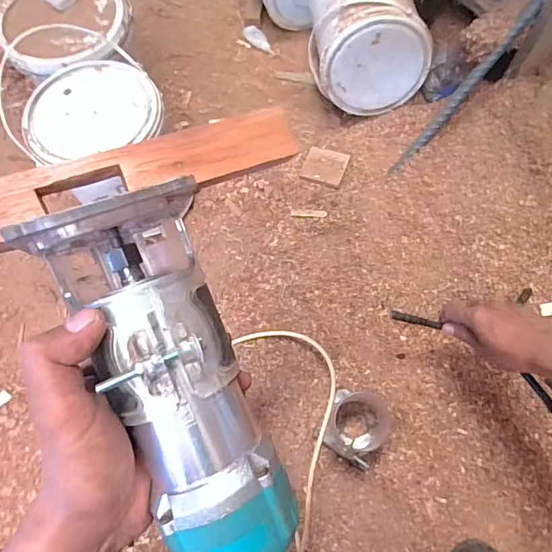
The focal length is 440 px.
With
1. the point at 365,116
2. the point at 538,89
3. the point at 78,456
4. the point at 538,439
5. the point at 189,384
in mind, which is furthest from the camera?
the point at 365,116

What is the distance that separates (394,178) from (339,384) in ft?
1.156

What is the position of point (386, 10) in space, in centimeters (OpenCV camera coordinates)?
(16.6, -39.9, 66.3)

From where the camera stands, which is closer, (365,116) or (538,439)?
(538,439)

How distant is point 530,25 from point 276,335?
60.0 centimetres

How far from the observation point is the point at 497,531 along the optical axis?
1.882 ft

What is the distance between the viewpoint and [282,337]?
689 millimetres

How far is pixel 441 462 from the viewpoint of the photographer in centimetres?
60.5

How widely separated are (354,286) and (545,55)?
0.494 meters

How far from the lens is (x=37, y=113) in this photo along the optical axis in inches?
24.22

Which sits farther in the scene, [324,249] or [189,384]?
[324,249]

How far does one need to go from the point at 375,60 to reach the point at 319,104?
173mm

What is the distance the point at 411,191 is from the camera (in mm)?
719

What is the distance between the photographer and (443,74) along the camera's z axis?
0.746 metres

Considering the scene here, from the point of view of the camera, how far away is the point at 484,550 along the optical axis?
54.9cm

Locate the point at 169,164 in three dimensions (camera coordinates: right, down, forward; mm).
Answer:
(-59, -62, 255)

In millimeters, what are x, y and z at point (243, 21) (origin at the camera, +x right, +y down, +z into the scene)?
(-67, -543, 965)

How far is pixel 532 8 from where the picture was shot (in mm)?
621

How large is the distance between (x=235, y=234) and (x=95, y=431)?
22.88 inches

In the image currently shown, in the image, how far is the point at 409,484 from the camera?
0.599 m

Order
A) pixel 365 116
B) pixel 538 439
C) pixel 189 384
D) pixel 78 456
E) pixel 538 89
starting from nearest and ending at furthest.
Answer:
pixel 78 456
pixel 189 384
pixel 538 439
pixel 538 89
pixel 365 116

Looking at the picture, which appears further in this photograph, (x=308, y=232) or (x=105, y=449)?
(x=308, y=232)

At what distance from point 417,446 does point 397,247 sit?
30.9 centimetres
